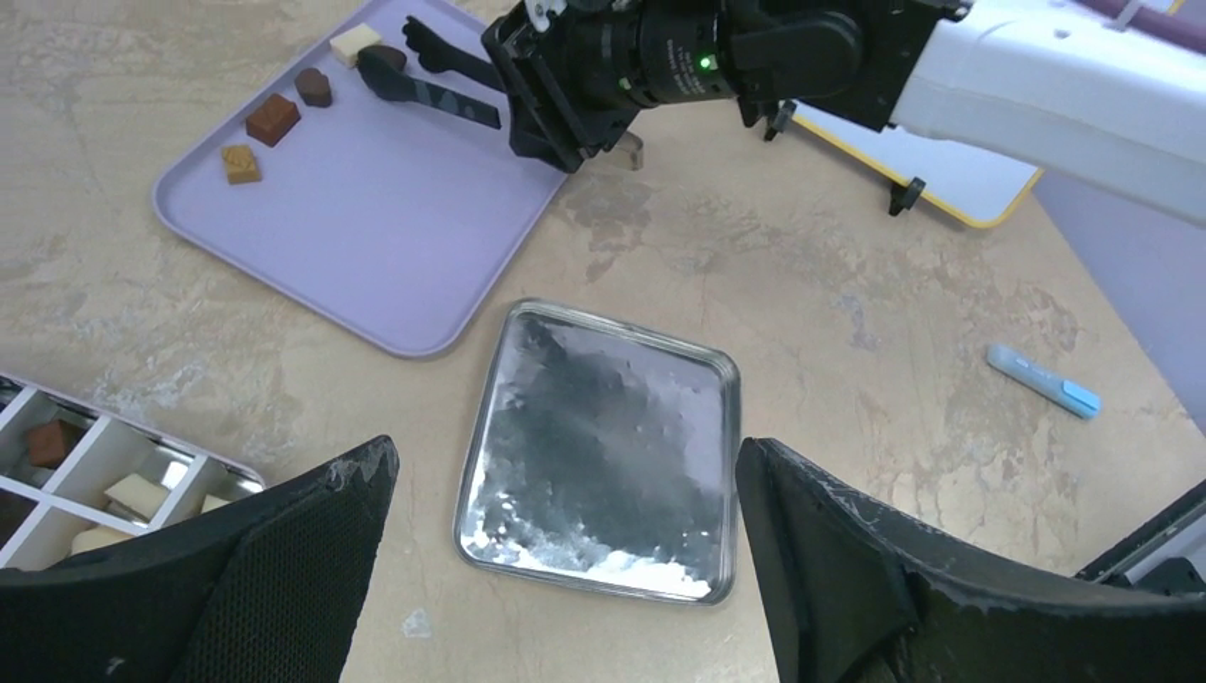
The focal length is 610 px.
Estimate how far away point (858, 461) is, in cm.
48.6
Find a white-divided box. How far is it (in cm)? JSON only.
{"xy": [56, 504], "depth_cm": 28.1}
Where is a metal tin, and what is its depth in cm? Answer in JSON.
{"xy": [596, 508], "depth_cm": 40.4}
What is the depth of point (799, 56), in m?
0.26
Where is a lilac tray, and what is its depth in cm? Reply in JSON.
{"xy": [383, 221], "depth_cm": 44.2}
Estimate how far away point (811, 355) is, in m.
0.52
